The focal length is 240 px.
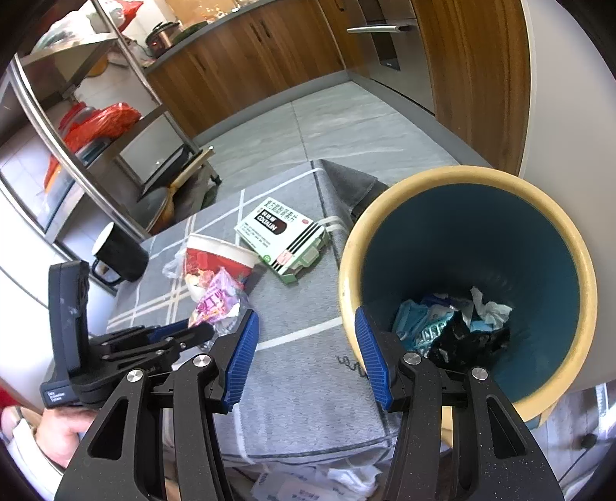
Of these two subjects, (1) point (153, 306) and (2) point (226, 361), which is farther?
(1) point (153, 306)

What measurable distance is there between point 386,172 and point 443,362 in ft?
1.794

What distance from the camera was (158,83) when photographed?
1081mm

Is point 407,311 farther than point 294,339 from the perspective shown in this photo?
Yes

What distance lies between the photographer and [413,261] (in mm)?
295

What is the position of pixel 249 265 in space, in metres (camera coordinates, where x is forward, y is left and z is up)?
(0.267, 0.067, -0.018)

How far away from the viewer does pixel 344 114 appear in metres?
0.983

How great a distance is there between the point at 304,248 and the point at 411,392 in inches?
7.79

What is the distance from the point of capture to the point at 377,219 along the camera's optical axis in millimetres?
224

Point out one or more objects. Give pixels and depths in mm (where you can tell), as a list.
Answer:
- black mug (118,251): 351 mm
- wrapper (217,299): 222 mm
- metal shelf rack (76,154)

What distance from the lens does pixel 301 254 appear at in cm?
24.7

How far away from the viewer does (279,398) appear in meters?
0.183

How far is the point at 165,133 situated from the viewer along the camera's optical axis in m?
1.066

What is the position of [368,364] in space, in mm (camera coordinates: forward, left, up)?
(91, -26, -48)

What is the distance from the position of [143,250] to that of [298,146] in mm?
741

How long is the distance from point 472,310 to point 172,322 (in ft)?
1.571

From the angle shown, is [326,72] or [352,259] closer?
[352,259]

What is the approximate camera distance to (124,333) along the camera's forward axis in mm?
179
